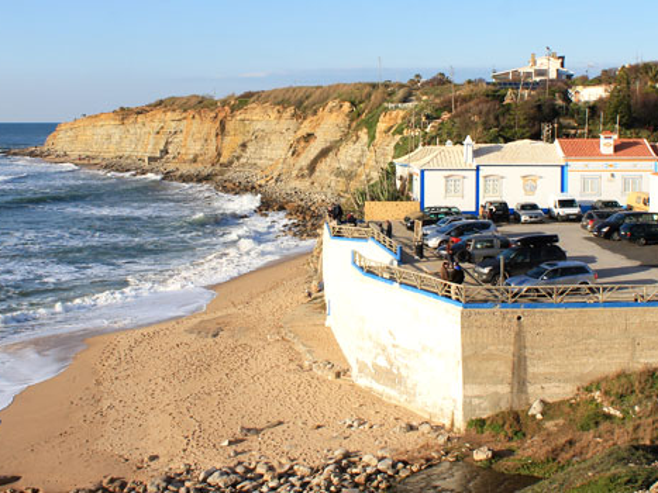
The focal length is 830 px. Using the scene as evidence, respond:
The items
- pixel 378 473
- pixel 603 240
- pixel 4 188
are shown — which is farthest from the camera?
pixel 4 188

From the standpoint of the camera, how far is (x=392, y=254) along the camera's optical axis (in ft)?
76.0

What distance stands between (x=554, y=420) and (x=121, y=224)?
137ft

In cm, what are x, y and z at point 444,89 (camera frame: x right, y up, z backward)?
(1099, 1493, -7863)

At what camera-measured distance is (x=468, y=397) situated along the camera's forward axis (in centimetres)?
1697

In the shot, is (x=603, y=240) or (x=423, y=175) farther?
(x=423, y=175)

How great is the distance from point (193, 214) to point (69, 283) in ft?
78.5

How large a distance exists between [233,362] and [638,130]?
37.1 metres

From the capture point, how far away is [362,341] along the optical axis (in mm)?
20473

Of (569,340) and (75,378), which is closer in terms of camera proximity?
(569,340)

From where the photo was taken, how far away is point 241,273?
1445 inches

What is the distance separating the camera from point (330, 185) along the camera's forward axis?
2648 inches

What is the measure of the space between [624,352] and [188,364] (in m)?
12.2

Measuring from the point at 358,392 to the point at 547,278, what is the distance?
209 inches

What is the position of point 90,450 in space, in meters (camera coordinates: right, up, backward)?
(-5.24, -4.48, -18.35)

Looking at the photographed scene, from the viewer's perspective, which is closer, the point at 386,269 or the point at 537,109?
the point at 386,269

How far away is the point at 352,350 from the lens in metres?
21.3

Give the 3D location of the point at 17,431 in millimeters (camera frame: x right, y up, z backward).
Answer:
(-7272, -4330, -19509)

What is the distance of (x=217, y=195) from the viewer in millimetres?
72624

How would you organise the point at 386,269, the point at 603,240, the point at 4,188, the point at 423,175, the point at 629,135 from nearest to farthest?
the point at 386,269 → the point at 603,240 → the point at 423,175 → the point at 629,135 → the point at 4,188

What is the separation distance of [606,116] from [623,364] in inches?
1514

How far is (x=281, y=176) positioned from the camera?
7615 cm

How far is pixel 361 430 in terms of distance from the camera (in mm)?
17865
